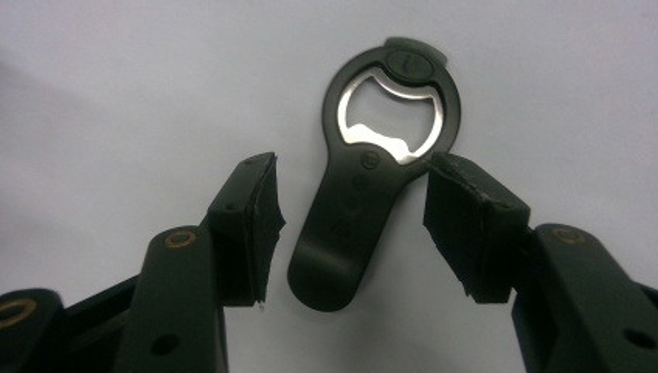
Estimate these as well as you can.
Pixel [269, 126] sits 5.1 inches from the camera.
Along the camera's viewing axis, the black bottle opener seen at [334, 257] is 4.6 inches out.
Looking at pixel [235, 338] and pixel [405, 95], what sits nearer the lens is pixel [405, 95].
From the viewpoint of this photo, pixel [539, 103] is 4.4 inches away.
